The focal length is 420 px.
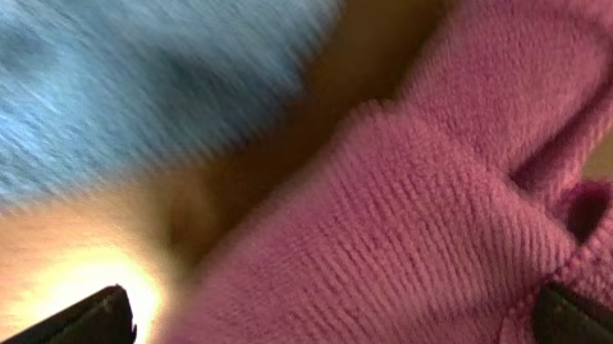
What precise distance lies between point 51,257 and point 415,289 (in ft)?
0.310

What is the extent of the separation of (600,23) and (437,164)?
53 millimetres

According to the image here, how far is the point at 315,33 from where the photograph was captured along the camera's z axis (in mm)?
109

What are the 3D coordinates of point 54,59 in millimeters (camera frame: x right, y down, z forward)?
(-62, -28, 104)

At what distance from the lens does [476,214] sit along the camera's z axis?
88 millimetres

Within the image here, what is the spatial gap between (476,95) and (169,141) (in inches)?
3.05

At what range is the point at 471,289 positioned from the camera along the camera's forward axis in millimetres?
92

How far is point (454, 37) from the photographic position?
0.097m

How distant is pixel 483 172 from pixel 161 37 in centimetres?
8.4

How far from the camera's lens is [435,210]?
3.50 inches

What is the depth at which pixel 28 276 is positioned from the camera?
0.373ft

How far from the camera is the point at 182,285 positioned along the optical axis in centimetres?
11.9

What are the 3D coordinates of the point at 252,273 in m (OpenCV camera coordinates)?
(-0.012, 0.023, 0.096)

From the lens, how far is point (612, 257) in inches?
3.52

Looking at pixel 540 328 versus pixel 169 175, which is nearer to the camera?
pixel 540 328

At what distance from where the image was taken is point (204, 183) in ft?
0.372

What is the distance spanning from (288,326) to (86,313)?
41 mm

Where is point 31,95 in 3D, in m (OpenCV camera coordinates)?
(-0.068, -0.019, 0.105)

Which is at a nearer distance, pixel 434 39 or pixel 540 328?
pixel 540 328
